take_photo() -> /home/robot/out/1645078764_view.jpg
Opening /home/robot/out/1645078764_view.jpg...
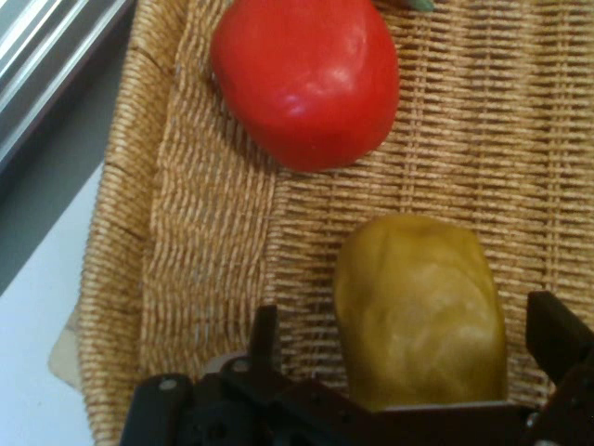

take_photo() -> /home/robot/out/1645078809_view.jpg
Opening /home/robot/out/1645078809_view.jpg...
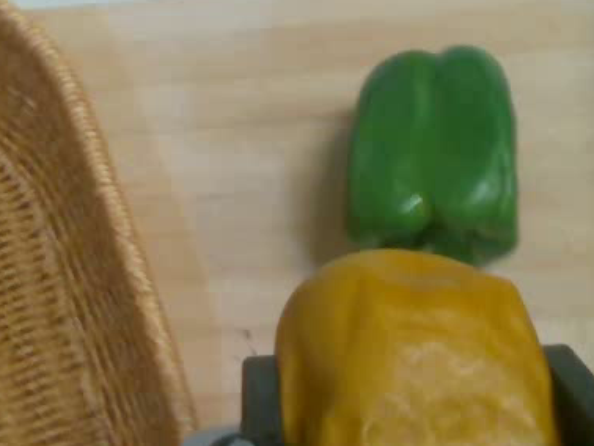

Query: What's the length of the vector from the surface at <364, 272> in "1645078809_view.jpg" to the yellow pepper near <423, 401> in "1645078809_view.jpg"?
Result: around 3.3 cm
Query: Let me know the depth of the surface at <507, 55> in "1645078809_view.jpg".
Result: around 41.8 cm
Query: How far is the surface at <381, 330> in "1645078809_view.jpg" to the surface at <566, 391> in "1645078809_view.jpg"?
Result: around 3.2 cm
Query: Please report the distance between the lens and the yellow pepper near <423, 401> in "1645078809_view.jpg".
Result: around 15.5 cm
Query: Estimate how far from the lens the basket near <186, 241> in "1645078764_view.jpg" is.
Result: around 22.4 cm
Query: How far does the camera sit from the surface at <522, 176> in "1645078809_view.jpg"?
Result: around 40.2 cm
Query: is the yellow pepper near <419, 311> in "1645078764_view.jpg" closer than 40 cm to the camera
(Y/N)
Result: Y
